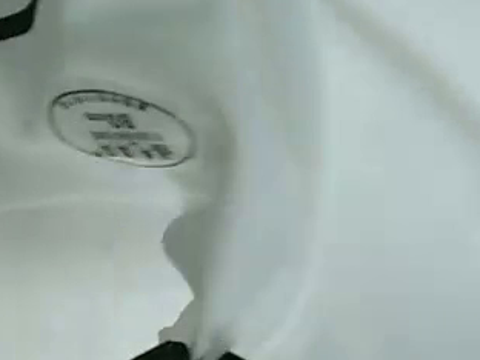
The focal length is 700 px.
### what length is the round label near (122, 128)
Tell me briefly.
It measures roughly 3.6 centimeters.

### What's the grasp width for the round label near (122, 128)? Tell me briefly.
Probably around 1.7 centimeters.

